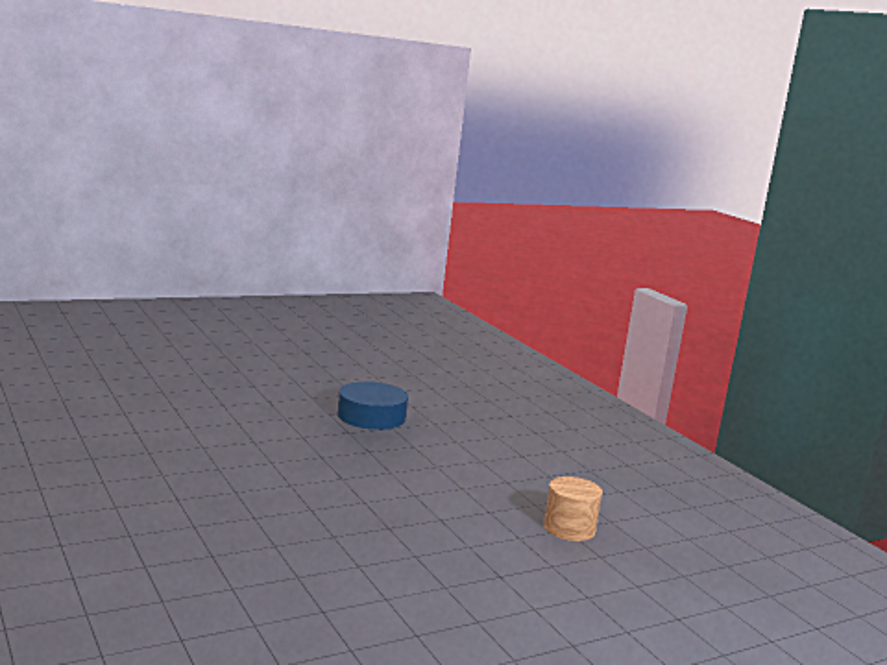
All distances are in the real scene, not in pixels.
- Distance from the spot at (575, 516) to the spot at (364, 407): 21 centimetres
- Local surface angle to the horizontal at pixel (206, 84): 90°
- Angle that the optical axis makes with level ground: 16°
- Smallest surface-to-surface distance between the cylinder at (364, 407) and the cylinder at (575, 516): 17 centimetres
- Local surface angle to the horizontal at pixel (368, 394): 1°
